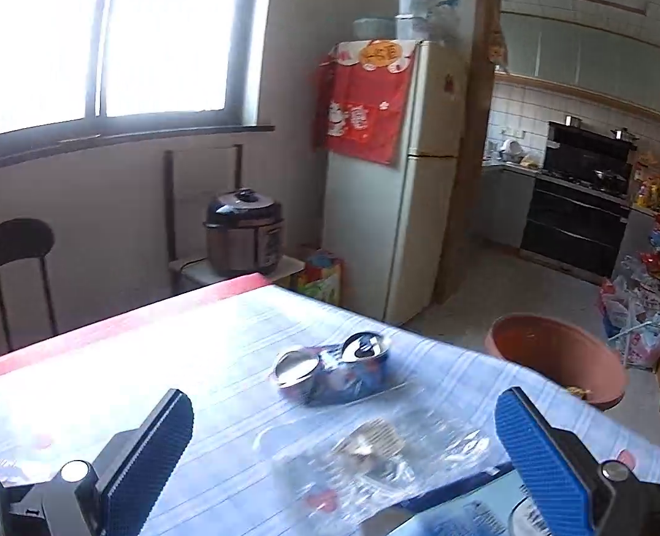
Point to the table, then give the depth in cm. [38, 403], 29 centimeters
Can the camera see the pressure cooker right now? yes
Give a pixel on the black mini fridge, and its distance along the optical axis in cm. I don't see the black mini fridge anywhere in the frame.
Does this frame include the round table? no
Where in the image do you see a fridge, and how far from the camera (in cm)? [406, 176], 154 centimeters
